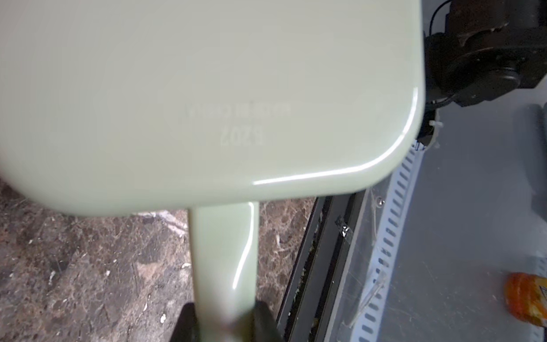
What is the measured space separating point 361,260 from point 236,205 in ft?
0.967

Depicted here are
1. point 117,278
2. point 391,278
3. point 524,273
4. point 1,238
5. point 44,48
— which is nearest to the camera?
point 44,48

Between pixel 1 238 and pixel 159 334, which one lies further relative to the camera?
pixel 159 334

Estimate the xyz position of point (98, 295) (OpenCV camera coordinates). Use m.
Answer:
(-0.120, 0.080, 0.193)

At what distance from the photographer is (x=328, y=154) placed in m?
0.068

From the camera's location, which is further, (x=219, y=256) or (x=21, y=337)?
(x=21, y=337)

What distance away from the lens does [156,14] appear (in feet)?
0.169

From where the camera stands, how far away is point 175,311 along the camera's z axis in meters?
0.224

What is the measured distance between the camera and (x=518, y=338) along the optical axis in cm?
51.8

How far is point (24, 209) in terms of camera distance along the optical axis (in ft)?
0.555

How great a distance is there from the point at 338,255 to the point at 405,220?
110mm

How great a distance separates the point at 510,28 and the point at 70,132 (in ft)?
1.014

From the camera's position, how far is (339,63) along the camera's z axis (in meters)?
0.066

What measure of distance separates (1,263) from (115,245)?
2.59 inches

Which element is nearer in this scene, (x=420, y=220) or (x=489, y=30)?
(x=489, y=30)

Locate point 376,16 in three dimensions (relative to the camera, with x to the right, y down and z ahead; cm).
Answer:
(2.2, -3.2, 6.8)

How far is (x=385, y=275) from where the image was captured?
1.178 ft

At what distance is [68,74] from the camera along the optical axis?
0.048 m

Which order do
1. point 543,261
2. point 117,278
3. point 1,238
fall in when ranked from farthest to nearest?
point 543,261 > point 117,278 > point 1,238

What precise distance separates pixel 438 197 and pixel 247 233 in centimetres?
41.2

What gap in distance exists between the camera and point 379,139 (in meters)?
0.071

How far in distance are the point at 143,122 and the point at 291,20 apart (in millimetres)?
36

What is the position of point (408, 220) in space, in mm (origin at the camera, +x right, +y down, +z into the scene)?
(155, 53, 389)
